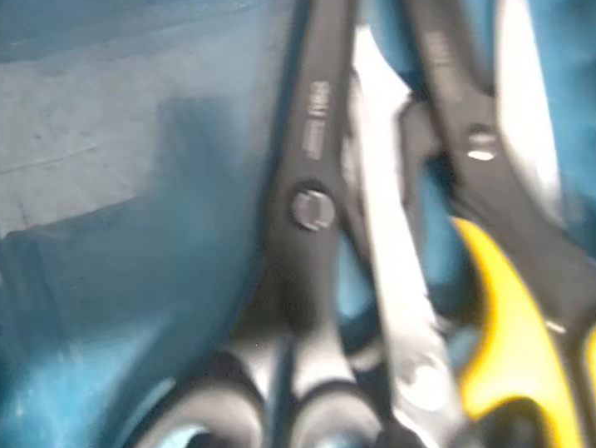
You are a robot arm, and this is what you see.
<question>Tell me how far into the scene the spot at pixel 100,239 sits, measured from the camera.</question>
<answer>~4.7 in</answer>
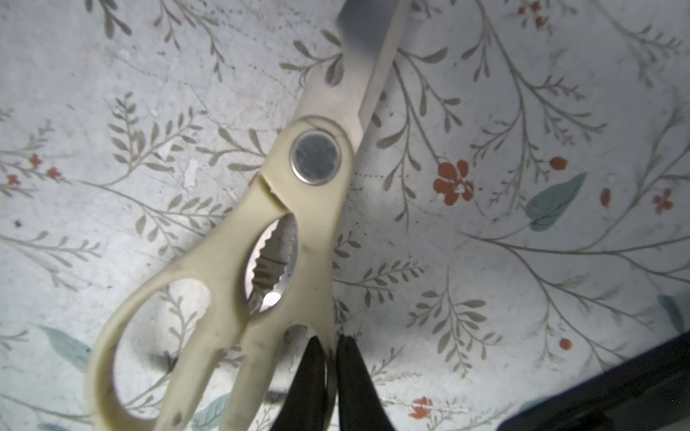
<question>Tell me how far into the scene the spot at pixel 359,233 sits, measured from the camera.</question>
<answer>~4.1 in</answer>
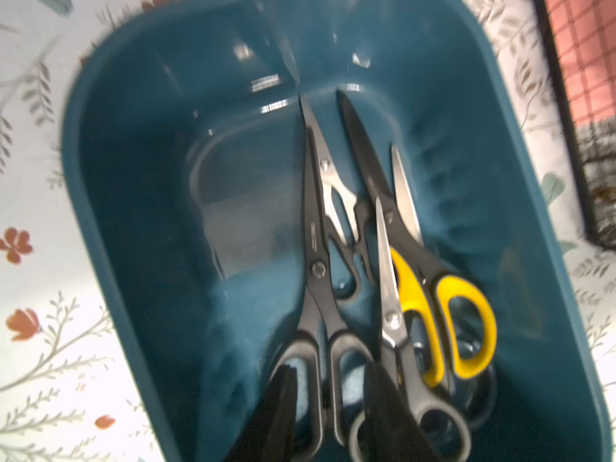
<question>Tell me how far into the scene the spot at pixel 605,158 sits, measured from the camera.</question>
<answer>~6.5 in</answer>
